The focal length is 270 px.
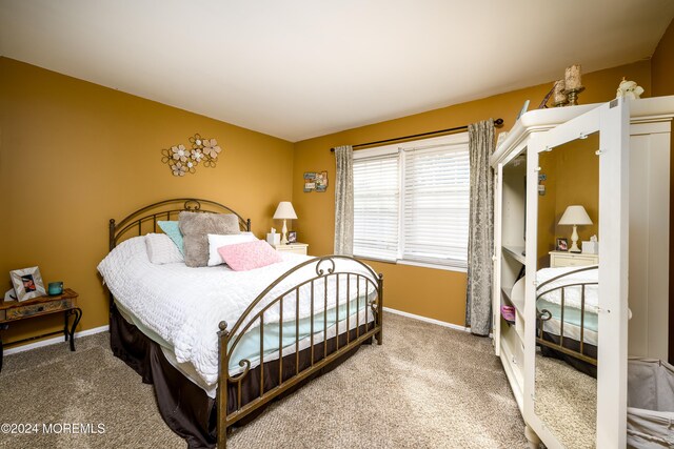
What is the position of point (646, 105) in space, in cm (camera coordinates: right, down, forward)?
(135, -52, 117)

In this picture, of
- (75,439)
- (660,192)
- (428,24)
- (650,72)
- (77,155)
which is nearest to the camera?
(660,192)

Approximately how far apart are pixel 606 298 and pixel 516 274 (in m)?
1.10

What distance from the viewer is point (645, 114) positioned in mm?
1186

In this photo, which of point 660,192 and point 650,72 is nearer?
point 660,192

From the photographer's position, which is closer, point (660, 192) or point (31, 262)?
point (660, 192)

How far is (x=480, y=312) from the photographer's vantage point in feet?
9.19

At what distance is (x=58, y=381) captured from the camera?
1.94m

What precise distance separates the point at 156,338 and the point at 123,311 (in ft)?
2.84

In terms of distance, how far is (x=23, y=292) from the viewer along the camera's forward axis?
2.20 m

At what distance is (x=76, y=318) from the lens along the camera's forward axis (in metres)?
2.46

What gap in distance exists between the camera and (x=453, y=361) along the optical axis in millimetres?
2330

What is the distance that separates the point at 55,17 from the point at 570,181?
3.23 meters

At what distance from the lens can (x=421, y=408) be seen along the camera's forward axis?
68.2 inches

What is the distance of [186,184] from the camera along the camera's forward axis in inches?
134

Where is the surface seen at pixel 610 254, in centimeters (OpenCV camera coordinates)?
(101, 11, 100)

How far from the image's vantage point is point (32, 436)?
57.5 inches

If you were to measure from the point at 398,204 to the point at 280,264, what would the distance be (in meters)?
1.81

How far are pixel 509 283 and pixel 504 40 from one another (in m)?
1.81

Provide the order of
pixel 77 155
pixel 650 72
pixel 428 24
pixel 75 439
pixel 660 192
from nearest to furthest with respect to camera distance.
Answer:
pixel 660 192 < pixel 75 439 < pixel 428 24 < pixel 650 72 < pixel 77 155

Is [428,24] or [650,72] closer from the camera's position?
[428,24]

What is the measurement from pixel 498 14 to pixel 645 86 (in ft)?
5.17

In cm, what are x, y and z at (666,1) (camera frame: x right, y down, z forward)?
(194, -132, 159)
